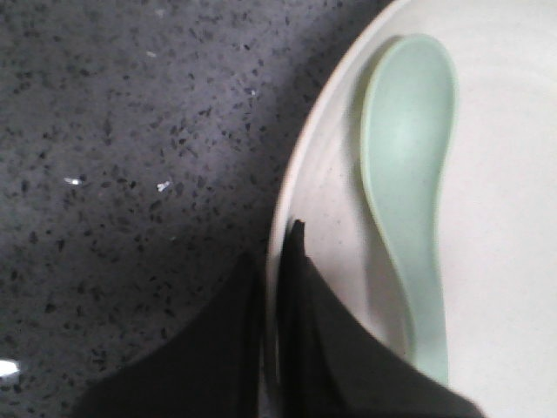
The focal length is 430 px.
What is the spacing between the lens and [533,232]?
0.619 feet

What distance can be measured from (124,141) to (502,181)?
156 millimetres

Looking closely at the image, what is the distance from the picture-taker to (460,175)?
0.598ft

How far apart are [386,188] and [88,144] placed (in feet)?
0.34

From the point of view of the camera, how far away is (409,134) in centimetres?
16.4

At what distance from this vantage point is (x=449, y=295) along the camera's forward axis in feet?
0.59

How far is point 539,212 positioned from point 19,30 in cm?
20.7

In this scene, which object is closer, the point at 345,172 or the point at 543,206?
the point at 345,172

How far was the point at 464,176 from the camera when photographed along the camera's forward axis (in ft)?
0.60

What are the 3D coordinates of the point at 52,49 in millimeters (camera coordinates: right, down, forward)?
(-65, -40, 123)

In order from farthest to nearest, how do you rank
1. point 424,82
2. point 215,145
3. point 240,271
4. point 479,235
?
point 479,235 > point 424,82 > point 215,145 > point 240,271

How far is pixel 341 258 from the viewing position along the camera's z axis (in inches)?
6.25

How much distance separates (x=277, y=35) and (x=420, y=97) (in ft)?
0.20

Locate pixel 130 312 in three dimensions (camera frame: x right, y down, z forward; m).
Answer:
(-0.044, 0.036, 0.128)

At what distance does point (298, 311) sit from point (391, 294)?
0.279 feet

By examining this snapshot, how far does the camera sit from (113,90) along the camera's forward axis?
128 mm

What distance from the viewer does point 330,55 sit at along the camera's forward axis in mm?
151

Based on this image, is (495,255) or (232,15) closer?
(232,15)

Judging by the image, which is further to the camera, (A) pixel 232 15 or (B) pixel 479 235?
(B) pixel 479 235

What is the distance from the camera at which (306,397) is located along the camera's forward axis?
70mm

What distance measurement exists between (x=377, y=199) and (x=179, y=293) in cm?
8.0

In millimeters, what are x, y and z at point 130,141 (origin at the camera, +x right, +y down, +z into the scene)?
(-45, -15, 129)

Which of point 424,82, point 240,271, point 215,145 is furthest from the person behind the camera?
point 424,82
